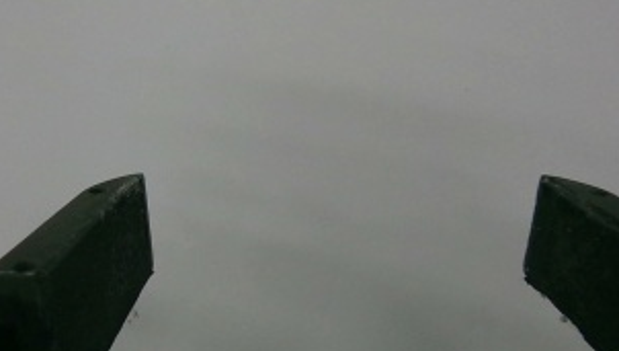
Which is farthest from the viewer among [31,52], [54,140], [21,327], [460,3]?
[460,3]

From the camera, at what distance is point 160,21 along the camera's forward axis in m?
0.188

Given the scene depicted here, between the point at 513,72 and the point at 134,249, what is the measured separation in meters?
0.161

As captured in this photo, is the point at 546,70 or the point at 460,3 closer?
the point at 546,70

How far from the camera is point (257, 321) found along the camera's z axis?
0.404 feet

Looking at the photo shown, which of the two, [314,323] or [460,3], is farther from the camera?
[460,3]

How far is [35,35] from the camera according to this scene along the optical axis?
180mm

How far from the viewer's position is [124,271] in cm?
7.9

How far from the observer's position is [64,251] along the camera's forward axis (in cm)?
6.3

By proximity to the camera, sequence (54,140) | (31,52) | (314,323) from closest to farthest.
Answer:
(314,323) → (54,140) → (31,52)

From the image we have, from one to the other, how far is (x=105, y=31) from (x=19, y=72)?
37mm

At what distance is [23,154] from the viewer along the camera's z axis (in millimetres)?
148

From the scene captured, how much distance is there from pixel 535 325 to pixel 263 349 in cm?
7.6

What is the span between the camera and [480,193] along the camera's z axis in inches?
5.87

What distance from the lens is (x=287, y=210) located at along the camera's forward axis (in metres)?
0.142

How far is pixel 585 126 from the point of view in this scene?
0.167 m

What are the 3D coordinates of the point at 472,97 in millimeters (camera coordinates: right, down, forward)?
(63, -30, 173)

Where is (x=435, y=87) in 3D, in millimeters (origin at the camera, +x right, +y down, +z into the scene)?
(49, -35, 175)

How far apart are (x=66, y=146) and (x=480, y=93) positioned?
15.4cm

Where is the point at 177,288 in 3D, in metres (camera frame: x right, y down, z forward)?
(-0.038, 0.032, 0.127)

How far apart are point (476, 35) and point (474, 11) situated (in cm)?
1.7

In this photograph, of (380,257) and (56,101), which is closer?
(380,257)

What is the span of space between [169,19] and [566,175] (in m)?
0.167
